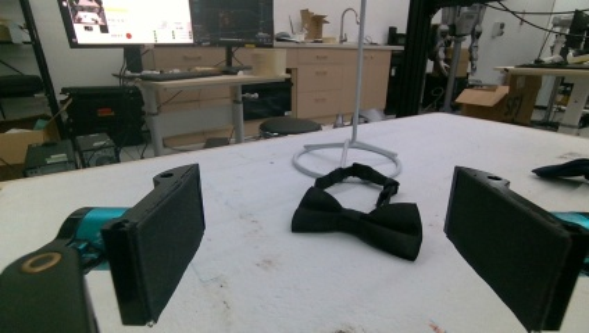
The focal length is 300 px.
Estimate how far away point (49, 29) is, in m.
2.31
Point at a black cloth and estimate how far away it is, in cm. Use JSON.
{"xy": [386, 228], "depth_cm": 22.5}
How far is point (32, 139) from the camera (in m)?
1.87
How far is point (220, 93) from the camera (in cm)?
253.8
